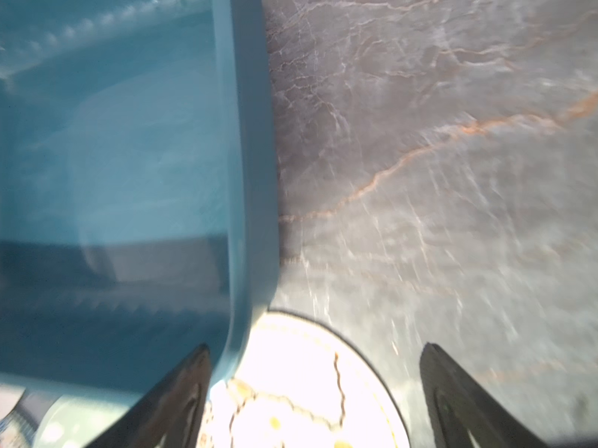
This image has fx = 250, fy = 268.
Estimate how far the spot at (x=45, y=114) lies from the spot at (x=475, y=99) in the physical scene. -> 33.7 centimeters
Please report the distance between the lens and the spot at (x=475, y=99). -> 12.7 centimeters
how far between the spot at (x=74, y=129) and the spot at (x=333, y=152) -> 22.5 centimeters
i need the depth for the spot at (x=333, y=152) -> 15.5 centimeters
